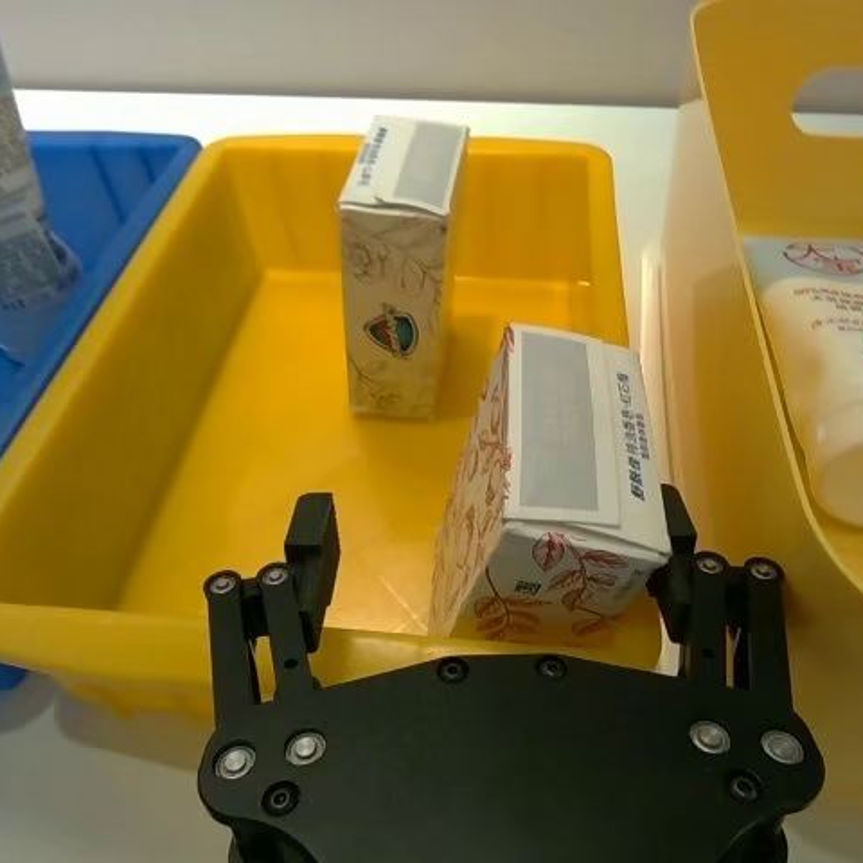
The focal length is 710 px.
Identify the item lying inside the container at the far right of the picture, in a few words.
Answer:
A white squeeze tube
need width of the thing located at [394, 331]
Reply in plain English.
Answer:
To grasp the thing located at [394, 331], the gripper must open about 0.017 m.
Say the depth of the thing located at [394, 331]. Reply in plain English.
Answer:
Relative to the camera, the thing located at [394, 331] sits at a depth of 0.241 m.
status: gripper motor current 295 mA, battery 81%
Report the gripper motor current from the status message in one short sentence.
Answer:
The gripper motor current is 295 mA.
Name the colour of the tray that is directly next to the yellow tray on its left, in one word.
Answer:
Blue
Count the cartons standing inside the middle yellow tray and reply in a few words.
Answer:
Two cartons
